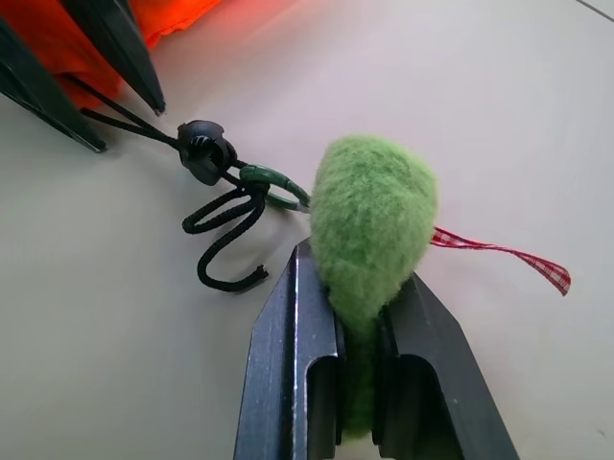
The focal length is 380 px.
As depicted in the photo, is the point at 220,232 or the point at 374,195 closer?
the point at 374,195

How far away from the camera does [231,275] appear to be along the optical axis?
10.9 centimetres

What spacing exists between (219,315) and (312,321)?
48 mm

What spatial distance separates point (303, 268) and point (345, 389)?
0.91 inches

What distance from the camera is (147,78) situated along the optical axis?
4.91 inches

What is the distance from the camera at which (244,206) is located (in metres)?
0.11

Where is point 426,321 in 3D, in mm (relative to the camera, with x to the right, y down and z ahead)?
(21, 15, 63)

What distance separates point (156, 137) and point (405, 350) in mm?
112

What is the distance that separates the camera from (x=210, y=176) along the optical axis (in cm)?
11.9

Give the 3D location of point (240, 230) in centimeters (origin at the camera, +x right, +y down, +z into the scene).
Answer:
(-1.8, 0.0, 11.2)

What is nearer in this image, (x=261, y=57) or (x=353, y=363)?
(x=353, y=363)

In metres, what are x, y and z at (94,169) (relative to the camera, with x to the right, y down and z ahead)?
(-0.069, -0.020, 0.126)

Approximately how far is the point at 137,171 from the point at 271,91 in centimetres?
5.8

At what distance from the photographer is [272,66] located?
0.508 feet

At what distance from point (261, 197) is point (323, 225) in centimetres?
4.7

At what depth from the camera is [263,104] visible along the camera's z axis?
5.60 inches

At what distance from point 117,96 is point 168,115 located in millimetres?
23

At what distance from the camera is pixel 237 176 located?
122 mm

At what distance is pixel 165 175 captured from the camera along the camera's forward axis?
0.412 feet

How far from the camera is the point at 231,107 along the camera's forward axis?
14.0 centimetres

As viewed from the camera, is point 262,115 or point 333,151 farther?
point 262,115
